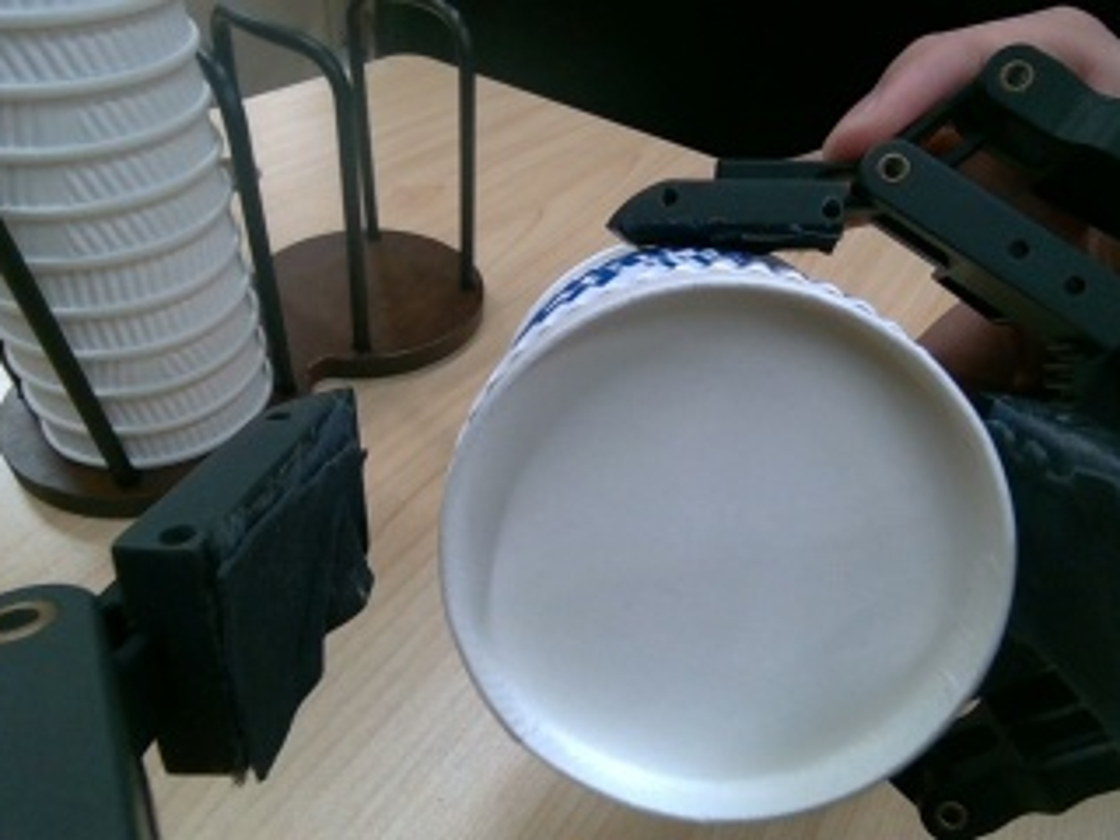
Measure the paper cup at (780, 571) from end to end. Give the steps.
Real size ≈ 5.2 cm
Opposite edges: (470, 416), (983, 672)
Size in pixels = √((983 - 470)² + (672 - 416)²) = 573 px
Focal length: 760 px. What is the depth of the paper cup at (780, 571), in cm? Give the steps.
Depth = focal length × real size / size in pixels = 760 × 5.2 / 573 = 6.9 cm
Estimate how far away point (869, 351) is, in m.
0.068
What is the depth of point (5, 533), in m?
0.248
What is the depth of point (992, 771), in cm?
11.4
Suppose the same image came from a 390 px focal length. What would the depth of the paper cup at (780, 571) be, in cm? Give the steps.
Depth = focal length × real size / size in pixels = 390 × 5.2 / 573 = 3.5 cm
